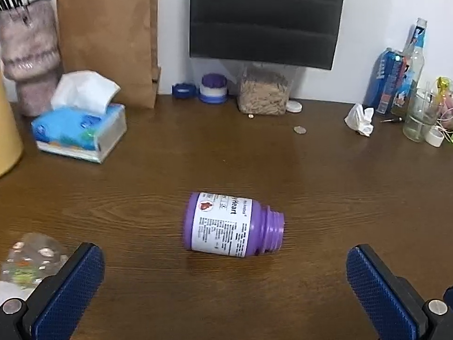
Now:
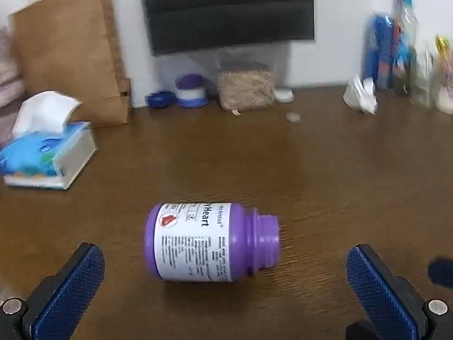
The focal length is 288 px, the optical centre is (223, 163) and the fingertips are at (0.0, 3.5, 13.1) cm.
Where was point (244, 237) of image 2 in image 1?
[260, 226]
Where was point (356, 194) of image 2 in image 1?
[347, 204]
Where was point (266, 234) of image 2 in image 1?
[275, 226]
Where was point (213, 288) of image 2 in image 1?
[227, 261]
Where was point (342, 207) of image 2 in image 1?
[334, 213]
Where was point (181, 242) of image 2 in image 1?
[214, 224]
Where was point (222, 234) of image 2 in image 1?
[245, 222]
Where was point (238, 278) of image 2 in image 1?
[248, 255]
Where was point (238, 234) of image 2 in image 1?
[256, 223]
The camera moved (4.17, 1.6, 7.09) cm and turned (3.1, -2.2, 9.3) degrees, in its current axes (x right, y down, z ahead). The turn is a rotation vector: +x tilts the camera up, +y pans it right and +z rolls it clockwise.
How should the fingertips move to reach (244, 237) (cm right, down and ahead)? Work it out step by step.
In image 1: (260, 226)
Lens distortion: small
Corrected for the turn = (260, 226) rotated by (-3.1, 2.2, -9.3) degrees = (283, 235)
Shift in x = 283 - 244 = 39 px
Pixels from centre = 283 - 223 = 60 px
Depth = (focal length × move right - pixels from centre × move ahead) / shift = (288 × 4.17 - 60 × 7.09) / 39 = (1200.96 - 425.4) / 39 = 775.56 / 39 = 19.9 cm
Right of the camera = (x - centre x) × depth / focal length = (244 - 223) × 19.9 / 288 = 1.5 cm
Down from the camera = (y - centre y) × depth / focal length = (237 - 163) × 19.9 / 288 = 5.1 cm
Offset = (right, down, depth) - fingertips = (1.5, 5.1, 19.9) - (0.0, 3.5, 13.1) = (1.5, 1.6, 6.8) cm
Between the fingers? no
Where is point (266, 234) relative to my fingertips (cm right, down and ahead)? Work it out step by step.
In image 1: (275, 226)
Lens distortion: small
Corrected for the turn = (275, 226) rotated by (-3.1, 2.2, -9.3) degrees = (298, 233)
Shift in x = 298 - 266 = 32 px
Pixels from centre = 298 - 223 = 75 px
Depth = (focal length × move right - pixels from centre × move ahead) / shift = (288 × 4.17 - 75 × 7.09) / 32 = (1200.96 - 531.75) / 32 = 669.21 / 32 = 20.9 cm
Right of the camera ≈ 3.2 cm
Down from the camera ≈ 5.3 cm
Offset = (right, down, depth) - fingertips = (3.2, 5.3, 20.9) - (0.0, 3.5, 13.1) = (3.2, 1.8, 7.8) cm
Between the fingers? no
